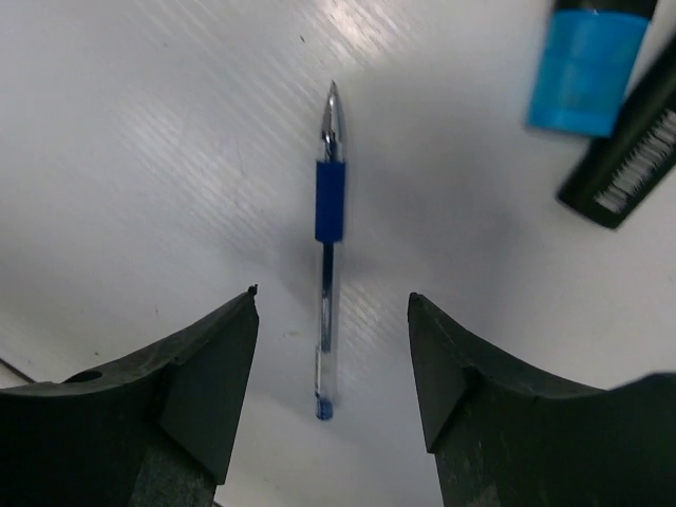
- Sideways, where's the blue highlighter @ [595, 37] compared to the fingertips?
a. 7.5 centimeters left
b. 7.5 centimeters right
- b.
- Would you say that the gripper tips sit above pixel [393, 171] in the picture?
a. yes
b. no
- b.
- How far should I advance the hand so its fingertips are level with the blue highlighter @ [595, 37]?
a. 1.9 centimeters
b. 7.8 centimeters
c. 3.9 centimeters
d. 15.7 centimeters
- c.
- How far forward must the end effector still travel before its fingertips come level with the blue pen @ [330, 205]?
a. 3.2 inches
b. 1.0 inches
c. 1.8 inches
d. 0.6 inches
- b.
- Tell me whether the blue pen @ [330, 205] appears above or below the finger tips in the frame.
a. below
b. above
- b.
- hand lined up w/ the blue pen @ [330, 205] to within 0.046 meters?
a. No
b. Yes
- b.
